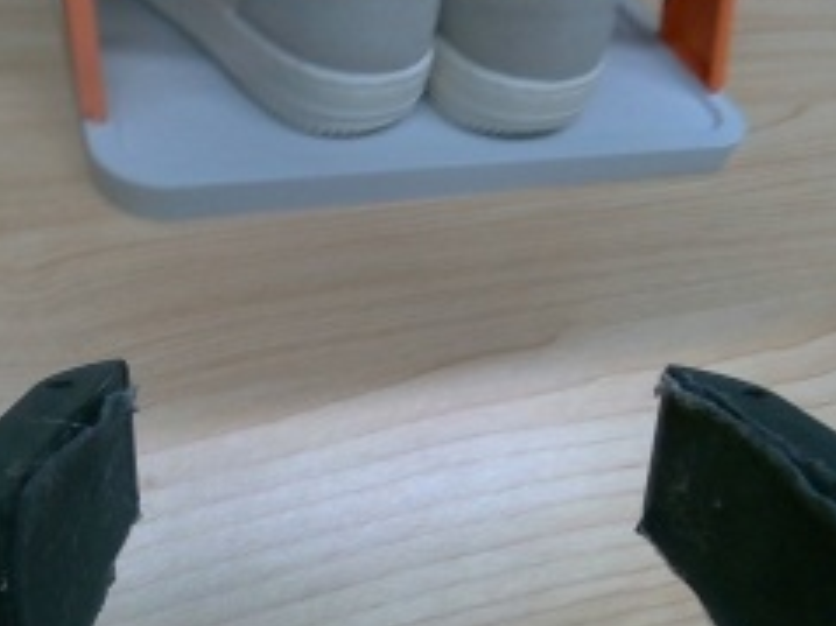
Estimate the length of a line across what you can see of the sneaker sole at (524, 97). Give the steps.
Real span ≈ 5.1 cm
Opposite edges: (432, 81), (583, 108)
Apparent span = sqrt((583 - 432)^2 + (108 - 81)^2) = 153 px
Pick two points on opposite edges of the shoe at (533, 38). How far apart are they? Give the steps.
Real span ≈ 5.2 cm
Opposite edges: (442, 24), (604, 49)
Apparent span = sqrt((604 - 442)^2 + (49 - 24)^2) = 164 px
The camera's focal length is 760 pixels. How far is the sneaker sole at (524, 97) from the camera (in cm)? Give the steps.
Distance from the camera = focal length * real span / apparent span = 760 * 5.1 / 153 = 25.3 cm
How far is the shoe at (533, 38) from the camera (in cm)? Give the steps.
Distance from the camera = focal length * real span / apparent span = 760 * 5.2 / 164 = 24.1 cm
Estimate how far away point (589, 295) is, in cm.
23.1
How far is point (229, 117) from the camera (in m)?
0.236
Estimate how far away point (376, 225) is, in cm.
23.3
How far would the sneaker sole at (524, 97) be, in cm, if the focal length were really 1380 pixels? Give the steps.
Distance from the camera = focal length * real span / apparent span = 1380 * 5.1 / 153 = 46.0 cm
